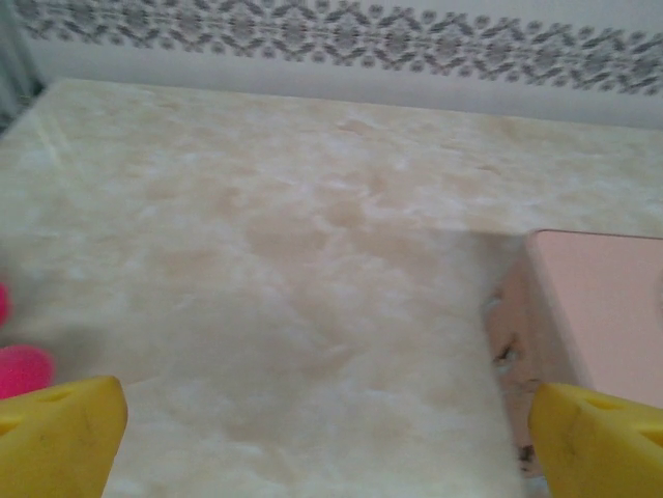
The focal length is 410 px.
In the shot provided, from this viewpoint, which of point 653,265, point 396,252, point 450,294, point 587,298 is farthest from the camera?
point 396,252

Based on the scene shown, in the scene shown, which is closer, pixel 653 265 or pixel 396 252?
pixel 653 265

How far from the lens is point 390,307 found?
31.5 centimetres

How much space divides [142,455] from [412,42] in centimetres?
47.9

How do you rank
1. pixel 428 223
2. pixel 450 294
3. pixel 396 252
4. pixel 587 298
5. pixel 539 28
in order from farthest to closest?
pixel 539 28
pixel 428 223
pixel 396 252
pixel 450 294
pixel 587 298

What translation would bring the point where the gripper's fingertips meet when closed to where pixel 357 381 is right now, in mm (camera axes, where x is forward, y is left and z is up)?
(182, -22, -53)

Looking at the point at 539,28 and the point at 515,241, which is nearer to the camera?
the point at 515,241

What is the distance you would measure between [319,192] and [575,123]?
1.193 feet

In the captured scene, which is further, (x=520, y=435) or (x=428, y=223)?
(x=428, y=223)

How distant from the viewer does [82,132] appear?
428mm

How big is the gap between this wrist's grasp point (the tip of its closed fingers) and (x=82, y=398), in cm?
5.1

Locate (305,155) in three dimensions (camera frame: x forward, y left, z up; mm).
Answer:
(430, 21, 102)

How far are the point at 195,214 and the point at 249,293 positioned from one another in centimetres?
10.0

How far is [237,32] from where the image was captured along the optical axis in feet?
1.532

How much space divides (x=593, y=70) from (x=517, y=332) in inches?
15.91

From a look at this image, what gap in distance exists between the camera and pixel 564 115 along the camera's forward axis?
1.725 feet

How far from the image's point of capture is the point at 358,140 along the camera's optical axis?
455mm

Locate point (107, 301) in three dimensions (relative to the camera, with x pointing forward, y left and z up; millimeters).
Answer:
(300, 161, -36)

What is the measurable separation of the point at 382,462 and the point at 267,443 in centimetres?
7.0

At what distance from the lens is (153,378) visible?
26.6 cm

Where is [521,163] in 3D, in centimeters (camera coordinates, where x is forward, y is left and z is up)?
(45.2, -21.9, 9.9)

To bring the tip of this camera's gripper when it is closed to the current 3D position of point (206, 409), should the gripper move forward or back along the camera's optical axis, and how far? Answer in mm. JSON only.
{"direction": "forward", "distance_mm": 162}

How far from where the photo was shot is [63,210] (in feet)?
1.163

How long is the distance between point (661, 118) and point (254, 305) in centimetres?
58.0

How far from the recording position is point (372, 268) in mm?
340

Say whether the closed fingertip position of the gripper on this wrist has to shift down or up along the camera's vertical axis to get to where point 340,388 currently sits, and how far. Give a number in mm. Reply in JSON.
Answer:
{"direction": "down", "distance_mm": 56}

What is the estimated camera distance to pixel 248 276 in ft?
1.064
